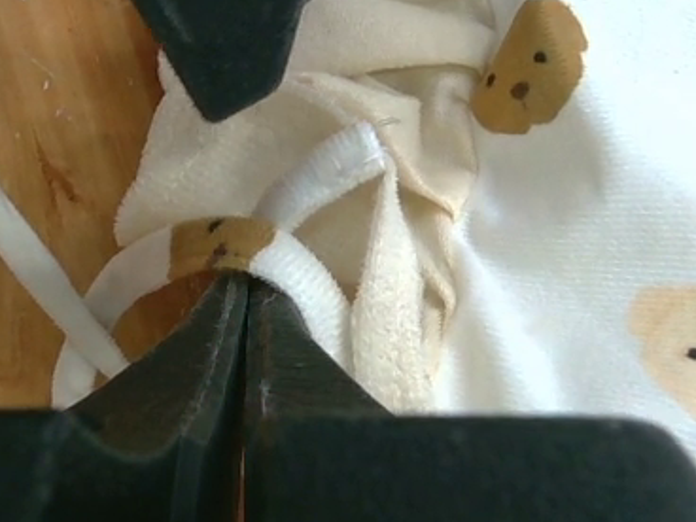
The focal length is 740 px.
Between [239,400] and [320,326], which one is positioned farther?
[320,326]

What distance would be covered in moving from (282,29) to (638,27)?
0.389ft

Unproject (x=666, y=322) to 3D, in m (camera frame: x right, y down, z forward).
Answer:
(0.062, 0.012, 0.152)

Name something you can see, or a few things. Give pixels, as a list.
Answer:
- thin white tie (314, 173)

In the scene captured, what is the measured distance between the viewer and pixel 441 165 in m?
0.177

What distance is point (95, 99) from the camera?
10.59 inches

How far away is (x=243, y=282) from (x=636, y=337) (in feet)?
0.255

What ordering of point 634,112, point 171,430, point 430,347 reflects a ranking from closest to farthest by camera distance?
point 171,430 < point 430,347 < point 634,112

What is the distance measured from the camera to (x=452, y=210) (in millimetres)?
171

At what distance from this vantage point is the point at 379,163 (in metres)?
0.136

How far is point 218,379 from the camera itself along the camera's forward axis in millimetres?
90

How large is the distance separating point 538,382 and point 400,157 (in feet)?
0.186

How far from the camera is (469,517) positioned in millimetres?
32

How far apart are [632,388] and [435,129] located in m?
0.076

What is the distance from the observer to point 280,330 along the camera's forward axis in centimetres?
10.8

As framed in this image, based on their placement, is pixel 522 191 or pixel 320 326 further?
pixel 522 191

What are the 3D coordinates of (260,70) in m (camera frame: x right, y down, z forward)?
(-0.012, -0.027, 0.102)

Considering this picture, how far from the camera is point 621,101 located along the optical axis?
168mm
